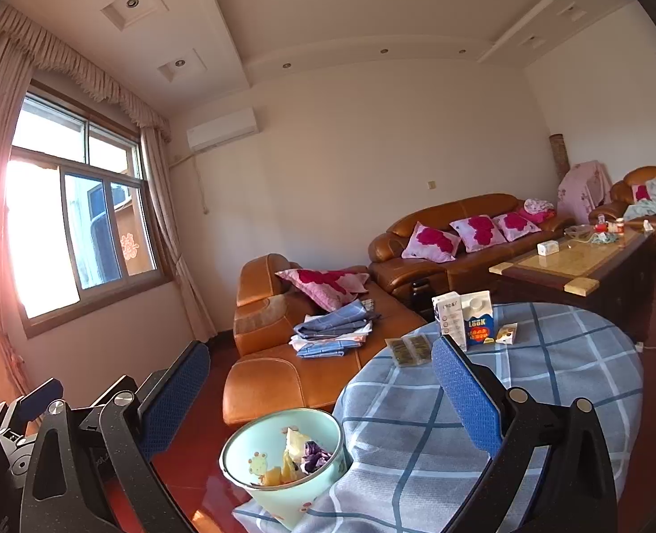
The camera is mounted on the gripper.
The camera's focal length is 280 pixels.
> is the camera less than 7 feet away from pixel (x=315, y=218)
No.
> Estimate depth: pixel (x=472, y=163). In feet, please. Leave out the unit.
9.4
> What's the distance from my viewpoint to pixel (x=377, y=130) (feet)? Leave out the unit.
9.3
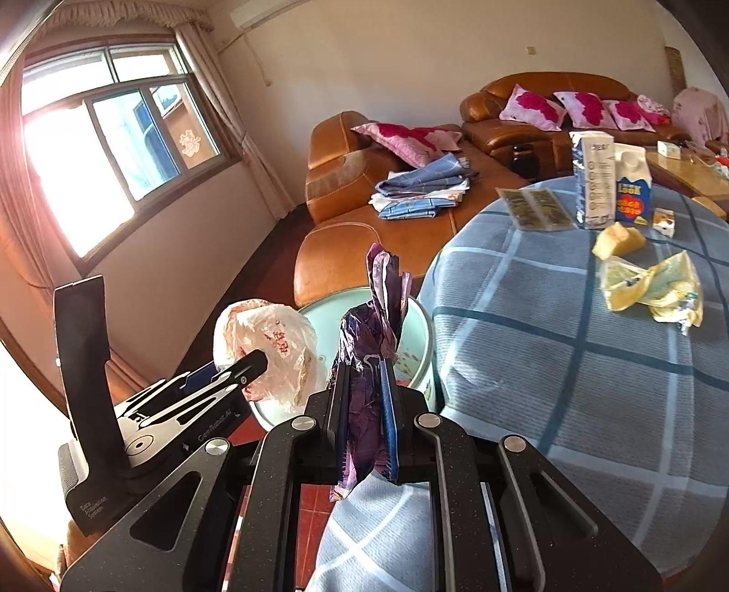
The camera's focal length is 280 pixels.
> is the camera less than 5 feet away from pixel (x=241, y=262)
No.
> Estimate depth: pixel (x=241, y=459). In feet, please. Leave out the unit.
0.2
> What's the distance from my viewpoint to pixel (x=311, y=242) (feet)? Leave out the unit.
3.7
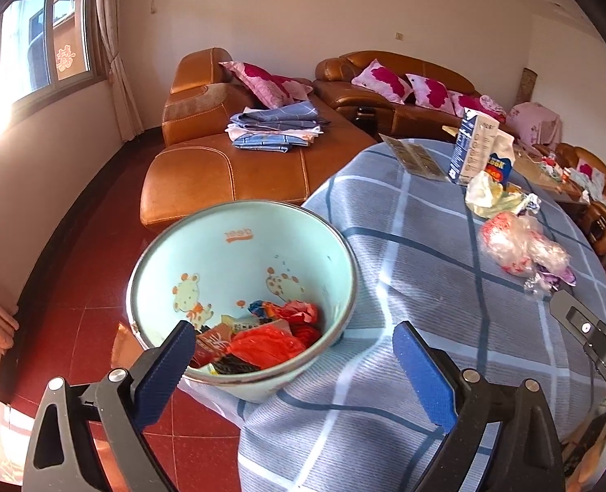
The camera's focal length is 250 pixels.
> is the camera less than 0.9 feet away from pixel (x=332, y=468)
Yes.
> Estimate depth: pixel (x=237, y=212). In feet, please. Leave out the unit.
1.0
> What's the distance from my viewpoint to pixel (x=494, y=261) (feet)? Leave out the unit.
0.8
